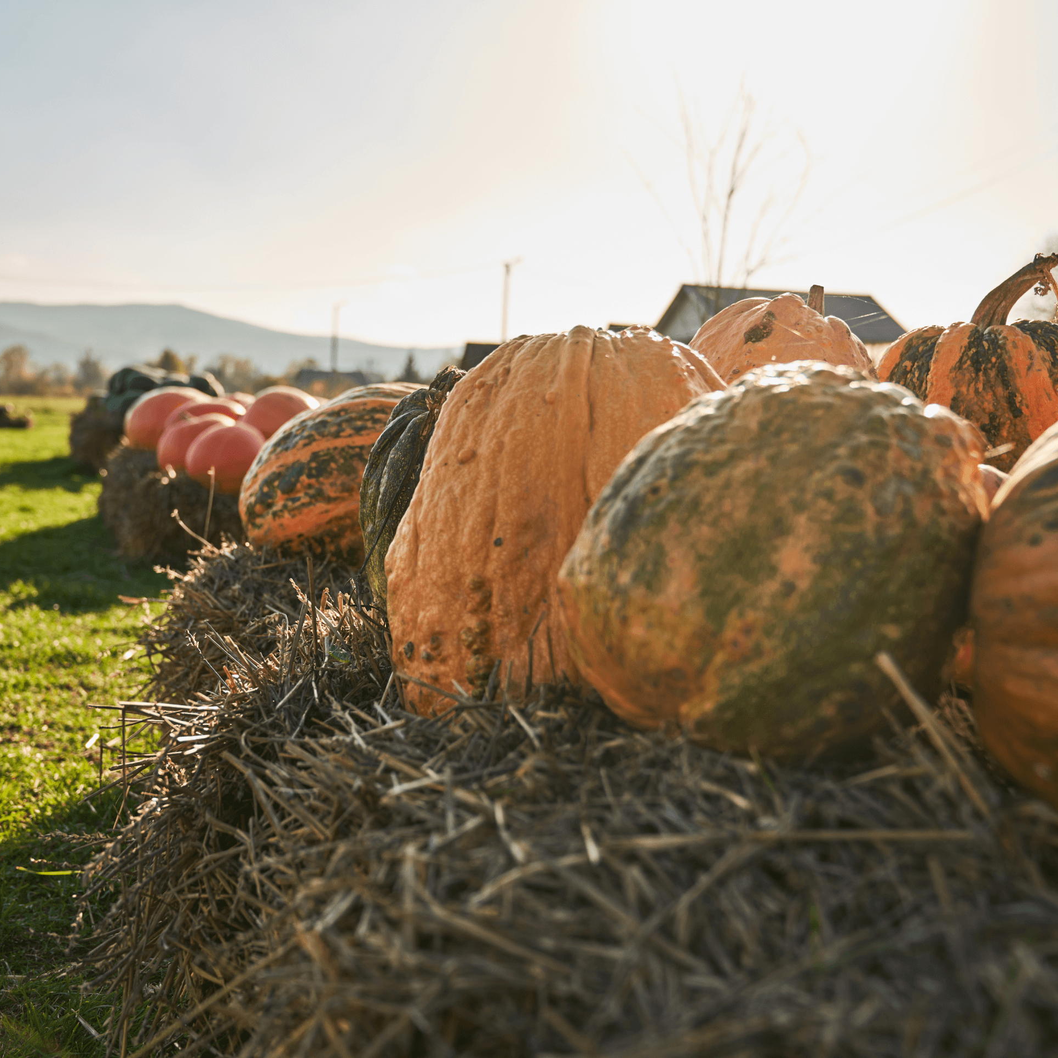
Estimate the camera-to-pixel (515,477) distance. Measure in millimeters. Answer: 813 mm
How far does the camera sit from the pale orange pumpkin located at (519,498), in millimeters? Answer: 809 mm
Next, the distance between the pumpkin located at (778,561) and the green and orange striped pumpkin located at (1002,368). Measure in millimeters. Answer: 566 mm
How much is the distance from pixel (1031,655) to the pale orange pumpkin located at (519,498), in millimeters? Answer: 406 mm
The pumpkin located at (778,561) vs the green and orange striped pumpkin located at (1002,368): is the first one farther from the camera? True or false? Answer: false
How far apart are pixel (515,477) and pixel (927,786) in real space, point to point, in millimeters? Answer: 402 mm
